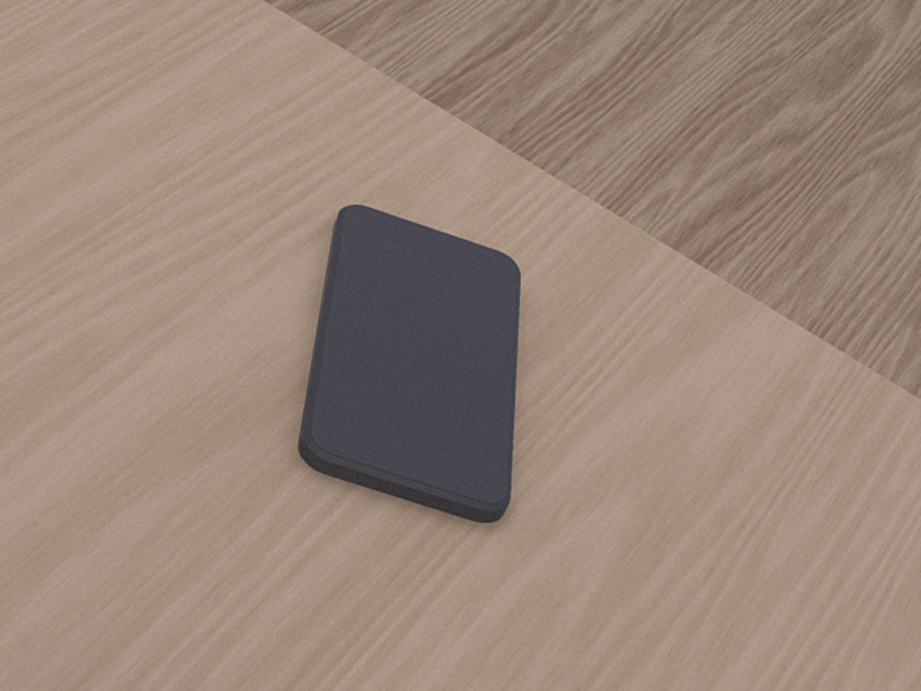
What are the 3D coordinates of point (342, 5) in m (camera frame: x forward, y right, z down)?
(2.772, -0.138, -0.396)

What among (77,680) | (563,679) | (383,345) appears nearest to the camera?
(77,680)

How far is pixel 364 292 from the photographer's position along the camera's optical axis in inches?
31.45

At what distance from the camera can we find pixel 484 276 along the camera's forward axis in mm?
832

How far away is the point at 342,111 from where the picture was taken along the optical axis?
898 millimetres

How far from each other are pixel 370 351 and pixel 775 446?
15.4 centimetres

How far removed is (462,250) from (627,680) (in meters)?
0.19

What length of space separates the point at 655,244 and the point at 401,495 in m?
0.21

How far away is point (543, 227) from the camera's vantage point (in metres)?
0.89

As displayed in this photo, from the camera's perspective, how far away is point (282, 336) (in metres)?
0.78

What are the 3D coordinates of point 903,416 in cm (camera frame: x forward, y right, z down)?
(87.5, 16.3, 2.6)

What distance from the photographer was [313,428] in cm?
73.4

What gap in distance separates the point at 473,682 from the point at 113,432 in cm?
13.2

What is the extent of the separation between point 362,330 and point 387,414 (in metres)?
0.04

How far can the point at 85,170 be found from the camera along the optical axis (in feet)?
2.65

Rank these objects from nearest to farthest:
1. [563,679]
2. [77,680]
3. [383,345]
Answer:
[77,680] < [563,679] < [383,345]

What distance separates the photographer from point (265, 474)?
722mm

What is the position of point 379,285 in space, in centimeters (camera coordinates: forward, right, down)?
(80.5, -2.7, -2.0)

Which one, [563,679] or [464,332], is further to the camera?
[464,332]

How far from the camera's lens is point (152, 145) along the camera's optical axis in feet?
2.74

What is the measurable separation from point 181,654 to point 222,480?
0.247ft

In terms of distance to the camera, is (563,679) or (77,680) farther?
(563,679)
